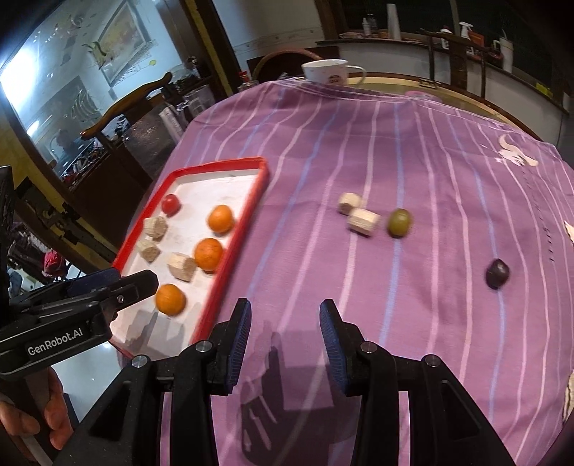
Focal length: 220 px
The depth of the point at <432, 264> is 17.5 cm.
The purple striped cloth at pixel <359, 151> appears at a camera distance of 29.0 cm.
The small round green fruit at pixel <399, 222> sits 19.2 cm from the camera.
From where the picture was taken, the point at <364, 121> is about 33.4 cm away.
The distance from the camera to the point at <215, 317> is 20.0 cm.
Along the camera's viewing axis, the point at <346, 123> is 34.5 cm out.
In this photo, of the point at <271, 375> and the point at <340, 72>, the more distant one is the point at <340, 72>.
